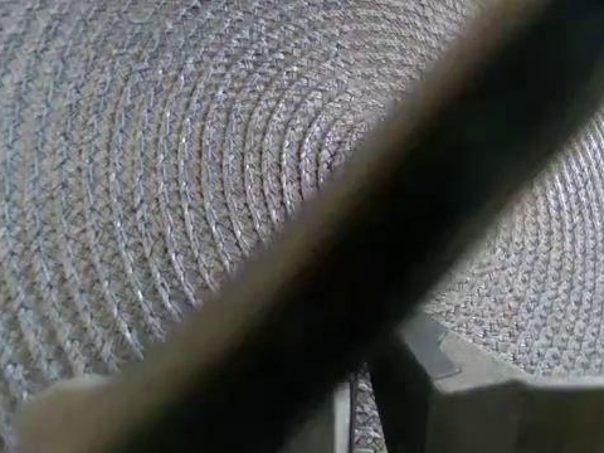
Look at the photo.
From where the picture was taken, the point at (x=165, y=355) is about 10.1 cm away.
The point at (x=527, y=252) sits 14.9 cm from the camera.
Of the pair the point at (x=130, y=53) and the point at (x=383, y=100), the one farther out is the point at (x=383, y=100).
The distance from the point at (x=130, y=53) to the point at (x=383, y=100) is 8.1 cm.
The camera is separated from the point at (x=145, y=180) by 11.4 cm.
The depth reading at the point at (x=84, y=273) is 10.4 cm.
